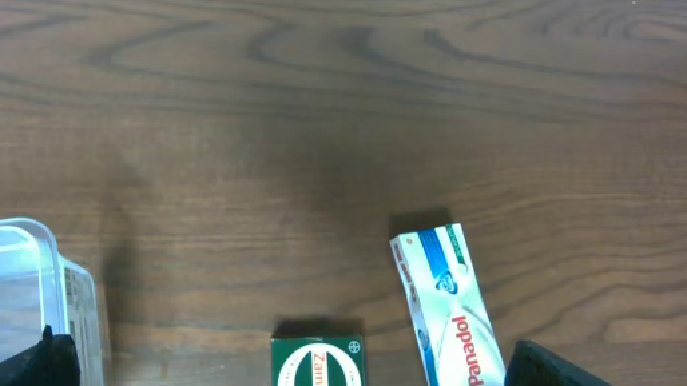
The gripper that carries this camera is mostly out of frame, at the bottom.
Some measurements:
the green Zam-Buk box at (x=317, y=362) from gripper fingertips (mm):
206
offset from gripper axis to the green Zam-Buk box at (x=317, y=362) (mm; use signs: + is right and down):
[16, 139]
